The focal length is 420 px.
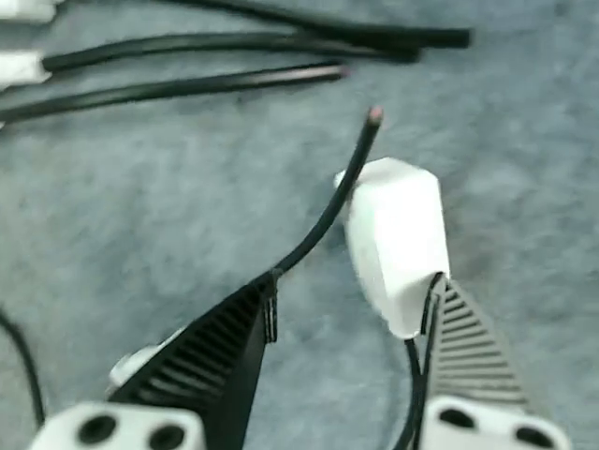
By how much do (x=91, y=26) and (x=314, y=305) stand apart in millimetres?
127

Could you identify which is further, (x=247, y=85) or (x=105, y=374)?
(x=105, y=374)

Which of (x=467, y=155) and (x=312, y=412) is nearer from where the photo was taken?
(x=467, y=155)

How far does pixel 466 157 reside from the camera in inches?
5.21

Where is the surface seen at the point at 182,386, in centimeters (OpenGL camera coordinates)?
(-2.4, -3.3, -8.6)

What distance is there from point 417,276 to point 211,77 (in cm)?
9.2

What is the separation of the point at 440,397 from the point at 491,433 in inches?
0.43

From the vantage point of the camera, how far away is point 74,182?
168 millimetres

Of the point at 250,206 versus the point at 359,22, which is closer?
the point at 359,22

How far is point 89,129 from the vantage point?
159mm

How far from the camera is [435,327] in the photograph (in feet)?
0.33

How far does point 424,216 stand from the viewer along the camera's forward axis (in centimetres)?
11.7

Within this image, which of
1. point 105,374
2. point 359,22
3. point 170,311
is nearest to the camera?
point 359,22

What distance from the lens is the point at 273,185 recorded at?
0.490ft

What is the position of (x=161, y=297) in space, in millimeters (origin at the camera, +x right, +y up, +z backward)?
(-58, -30, -177)

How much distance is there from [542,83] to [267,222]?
96 millimetres

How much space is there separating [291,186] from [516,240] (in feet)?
0.25

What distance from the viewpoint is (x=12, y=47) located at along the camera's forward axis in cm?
15.5

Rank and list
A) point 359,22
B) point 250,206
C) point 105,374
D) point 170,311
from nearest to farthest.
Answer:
point 359,22 < point 250,206 < point 170,311 < point 105,374

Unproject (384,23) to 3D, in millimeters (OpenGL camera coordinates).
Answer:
(25, 59, -125)

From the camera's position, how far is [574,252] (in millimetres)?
135

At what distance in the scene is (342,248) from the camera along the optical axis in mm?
151
